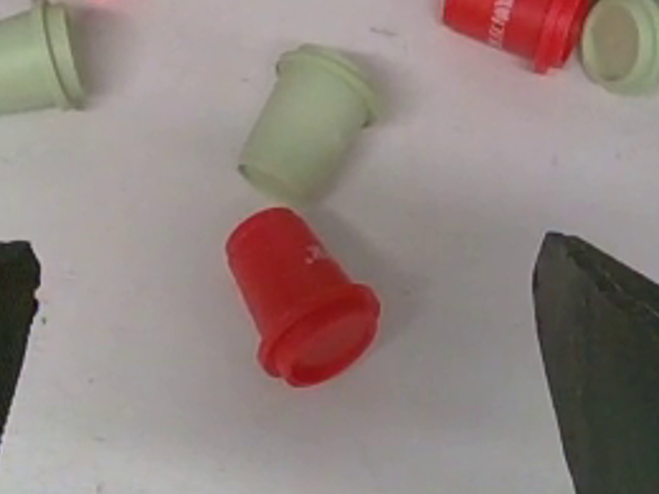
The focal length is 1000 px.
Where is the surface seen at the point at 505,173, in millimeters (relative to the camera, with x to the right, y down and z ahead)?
(57, -25, 326)

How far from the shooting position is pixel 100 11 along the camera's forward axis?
1.099 feet

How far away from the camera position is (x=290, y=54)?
0.30 metres

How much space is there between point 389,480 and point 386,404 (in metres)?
0.02

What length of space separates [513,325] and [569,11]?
0.342 ft

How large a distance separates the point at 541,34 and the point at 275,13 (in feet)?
0.30

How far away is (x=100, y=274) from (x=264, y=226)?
0.05m

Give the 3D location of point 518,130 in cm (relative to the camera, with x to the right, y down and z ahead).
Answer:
(6.3, -4.0, 33.4)

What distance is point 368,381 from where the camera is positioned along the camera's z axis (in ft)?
0.96

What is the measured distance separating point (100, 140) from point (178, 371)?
3.16 inches

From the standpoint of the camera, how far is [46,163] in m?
0.31

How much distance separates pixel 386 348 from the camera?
0.30m

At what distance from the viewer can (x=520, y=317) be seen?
0.31 metres

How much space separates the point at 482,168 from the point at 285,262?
0.09 meters

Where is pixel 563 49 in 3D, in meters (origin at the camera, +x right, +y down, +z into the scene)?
(0.077, -0.066, 0.329)

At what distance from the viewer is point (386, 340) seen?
297mm

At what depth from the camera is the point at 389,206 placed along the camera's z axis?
0.32m

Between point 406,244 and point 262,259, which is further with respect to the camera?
point 406,244

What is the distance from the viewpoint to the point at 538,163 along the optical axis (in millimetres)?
329
